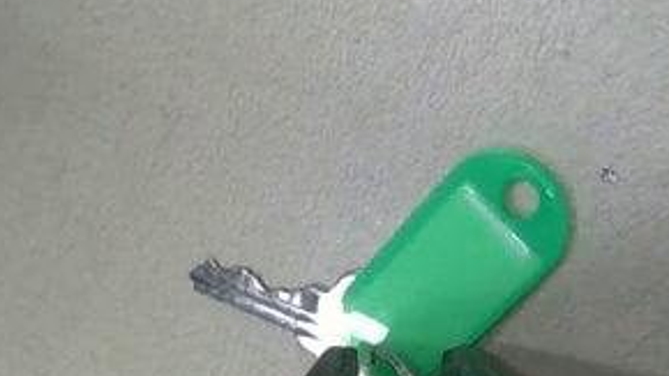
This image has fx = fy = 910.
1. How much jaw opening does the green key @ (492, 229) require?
About 2.3 cm
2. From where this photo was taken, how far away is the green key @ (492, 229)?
About 14.2 cm
